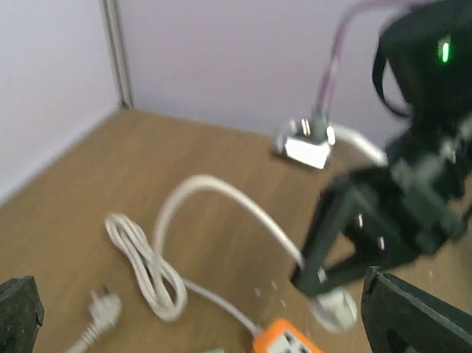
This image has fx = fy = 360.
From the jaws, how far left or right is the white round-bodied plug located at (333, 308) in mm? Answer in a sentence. The lateral shift required before the jaws line up with the white round-bodied plug located at (333, 308) is 96 millimeters to the right.
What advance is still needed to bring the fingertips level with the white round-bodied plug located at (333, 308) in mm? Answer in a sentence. The approach depth from the fingertips to the white round-bodied plug located at (333, 308) is about 116 millimeters.
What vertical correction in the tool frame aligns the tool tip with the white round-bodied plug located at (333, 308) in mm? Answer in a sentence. In the gripper's frame, the white round-bodied plug located at (333, 308) sits relative to its pointing line, up or down, at 126 millimeters down.
